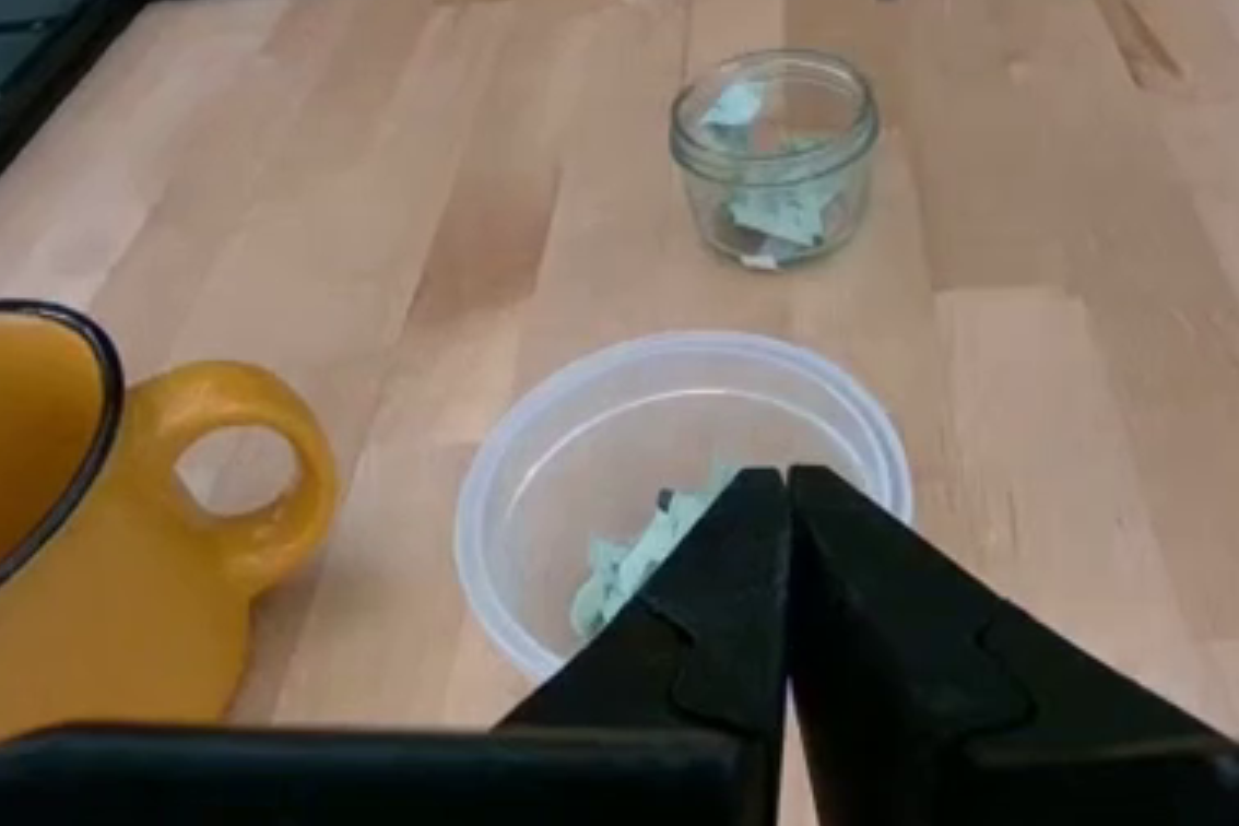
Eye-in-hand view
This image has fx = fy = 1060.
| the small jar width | 7 cm. |
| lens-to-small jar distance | 38 cm. |
